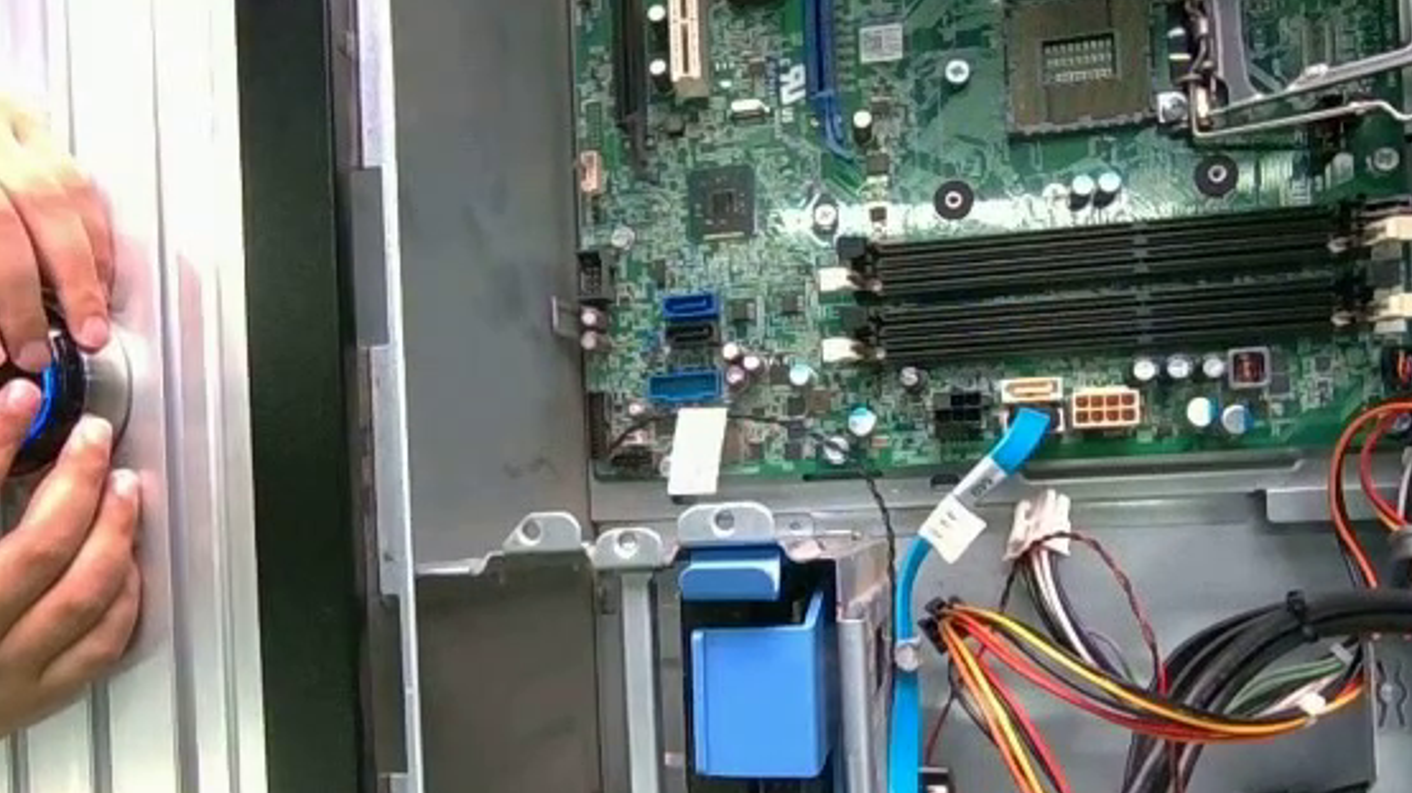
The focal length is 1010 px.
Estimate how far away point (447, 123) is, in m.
0.254
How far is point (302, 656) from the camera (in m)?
0.176
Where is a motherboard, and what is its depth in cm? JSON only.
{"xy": [923, 174], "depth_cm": 30.8}
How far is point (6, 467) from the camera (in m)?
0.348
